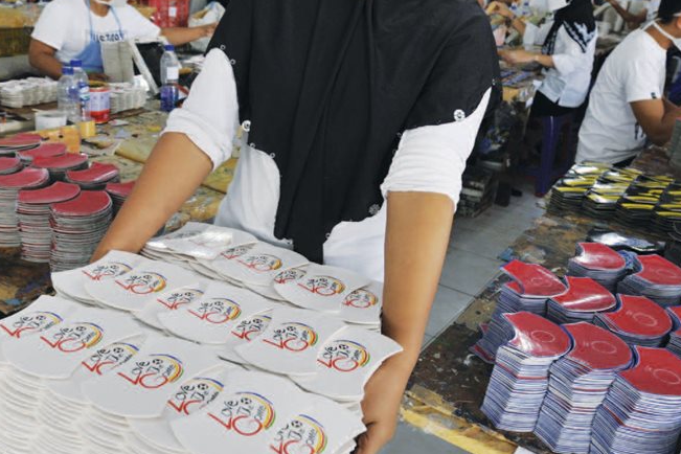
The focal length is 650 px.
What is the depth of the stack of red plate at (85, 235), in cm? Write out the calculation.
Endpoints: (81, 190), (81, 266)
True size ≈ 22.0 cm
Size in pixels = 266 - 190 = 76 px
Distance from the camera = focal length * true size / size in pixels = 650 * 22.0 / 76 = 188.2 cm
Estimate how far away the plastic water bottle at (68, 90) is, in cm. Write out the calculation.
Endpoints: (65, 65), (73, 122)
True size ≈ 28.3 cm
Size in pixels = sqrt((73 - 65)^2 + (122 - 65)^2) = 58 px
Distance from the camera = focal length * true size / size in pixels = 650 * 28.3 / 58 = 317.2 cm
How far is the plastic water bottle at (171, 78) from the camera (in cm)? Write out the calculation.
Endpoints: (169, 44), (169, 112)
True size ≈ 38.6 cm
Size in pixels = 112 - 44 = 68 px
Distance from the camera = focal length * true size / size in pixels = 650 * 38.6 / 68 = 369.0 cm
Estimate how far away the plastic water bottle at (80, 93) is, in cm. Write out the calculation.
Endpoints: (76, 59), (87, 120)
True size ≈ 29.9 cm
Size in pixels = sqrt((87 - 76)^2 + (120 - 59)^2) = 62 px
Distance from the camera = focal length * true size / size in pixels = 650 * 29.9 / 62 = 313.5 cm
